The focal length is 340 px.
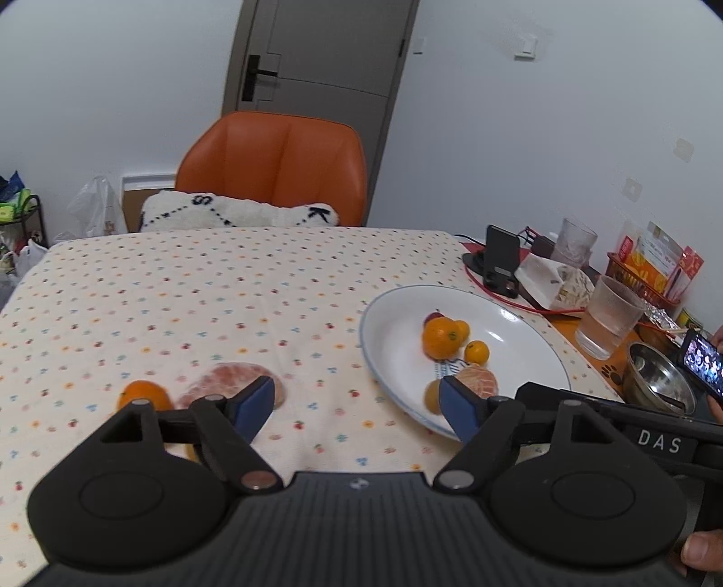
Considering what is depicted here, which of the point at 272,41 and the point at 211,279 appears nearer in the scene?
the point at 211,279

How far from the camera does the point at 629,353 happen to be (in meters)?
0.337

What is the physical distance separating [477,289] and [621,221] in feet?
2.004

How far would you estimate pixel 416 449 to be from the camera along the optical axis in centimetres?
23.3

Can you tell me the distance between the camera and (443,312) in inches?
14.17

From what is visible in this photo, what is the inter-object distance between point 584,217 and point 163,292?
40.18 inches

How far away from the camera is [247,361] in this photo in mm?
273

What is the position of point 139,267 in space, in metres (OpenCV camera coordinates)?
(-0.270, -0.042, 0.351)

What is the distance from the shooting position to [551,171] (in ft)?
2.889

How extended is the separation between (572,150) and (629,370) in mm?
788

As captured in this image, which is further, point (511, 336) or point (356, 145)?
point (356, 145)

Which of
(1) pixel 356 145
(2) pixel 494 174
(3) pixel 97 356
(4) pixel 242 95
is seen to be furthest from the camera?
(4) pixel 242 95

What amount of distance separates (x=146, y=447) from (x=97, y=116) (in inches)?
70.33

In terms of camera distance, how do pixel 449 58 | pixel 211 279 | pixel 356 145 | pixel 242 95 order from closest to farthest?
pixel 211 279 → pixel 356 145 → pixel 449 58 → pixel 242 95

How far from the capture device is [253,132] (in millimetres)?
745

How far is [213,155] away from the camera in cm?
72.1

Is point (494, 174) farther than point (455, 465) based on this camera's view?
Yes

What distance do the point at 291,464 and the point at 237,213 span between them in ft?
2.056

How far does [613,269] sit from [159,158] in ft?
6.020

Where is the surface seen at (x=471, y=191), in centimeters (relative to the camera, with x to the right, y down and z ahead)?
(44.4, -43.2, 121.7)

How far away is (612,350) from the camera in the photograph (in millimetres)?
382

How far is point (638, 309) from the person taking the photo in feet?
1.101

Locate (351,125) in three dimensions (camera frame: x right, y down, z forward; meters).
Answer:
(-0.036, -0.940, 1.624)
